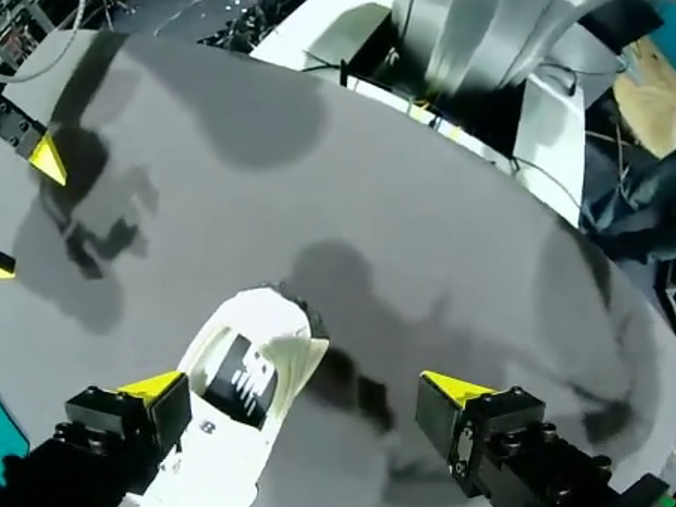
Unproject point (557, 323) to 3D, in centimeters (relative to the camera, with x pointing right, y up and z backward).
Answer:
(24.8, -7.6, -28.8)

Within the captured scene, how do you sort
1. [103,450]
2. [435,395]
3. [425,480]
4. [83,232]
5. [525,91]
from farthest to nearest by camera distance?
1. [525,91]
2. [83,232]
3. [425,480]
4. [435,395]
5. [103,450]

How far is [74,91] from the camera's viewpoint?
0.325m

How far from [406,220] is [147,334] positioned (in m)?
0.279

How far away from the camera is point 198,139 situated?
0.311m

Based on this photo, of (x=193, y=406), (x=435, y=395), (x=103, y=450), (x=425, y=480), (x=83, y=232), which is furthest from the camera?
(x=83, y=232)

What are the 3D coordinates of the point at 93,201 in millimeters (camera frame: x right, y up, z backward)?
(-287, 65, -290)

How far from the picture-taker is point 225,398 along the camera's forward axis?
0.223 m

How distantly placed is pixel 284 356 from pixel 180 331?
0.486ft

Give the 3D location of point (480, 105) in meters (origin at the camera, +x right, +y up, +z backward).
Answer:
(0.330, 0.338, -0.616)

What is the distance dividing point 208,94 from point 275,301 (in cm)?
28.3

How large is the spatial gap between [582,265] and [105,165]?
0.596 m

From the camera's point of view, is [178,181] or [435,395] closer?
[435,395]

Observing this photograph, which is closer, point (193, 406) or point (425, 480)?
point (193, 406)

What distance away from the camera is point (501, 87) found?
1.833 feet

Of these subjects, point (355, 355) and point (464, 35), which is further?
point (464, 35)

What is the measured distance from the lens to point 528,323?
0.941ft

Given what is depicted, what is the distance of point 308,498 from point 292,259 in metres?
0.238

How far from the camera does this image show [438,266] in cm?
29.4

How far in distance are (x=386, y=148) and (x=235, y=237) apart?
0.584 feet

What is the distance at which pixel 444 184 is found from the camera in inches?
12.33

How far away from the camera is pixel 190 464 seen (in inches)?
6.64

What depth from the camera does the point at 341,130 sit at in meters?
0.320
